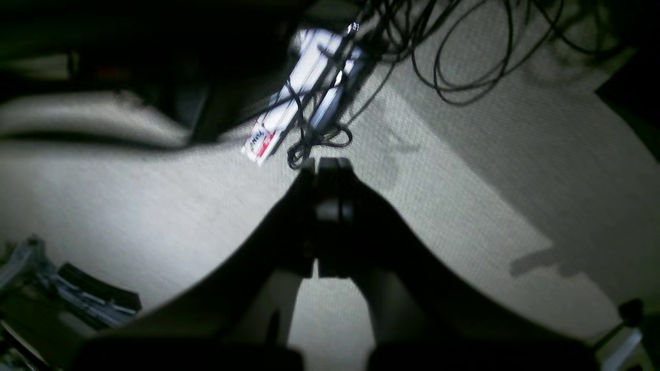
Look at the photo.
Is point 458,235 or point 604,147 the nearer one?
Point 604,147.
Give me the direct distance from point 495,263 to point 604,147.
30.5 cm.
Which has the lower depth value, point 495,263 or point 565,164?
Point 565,164.
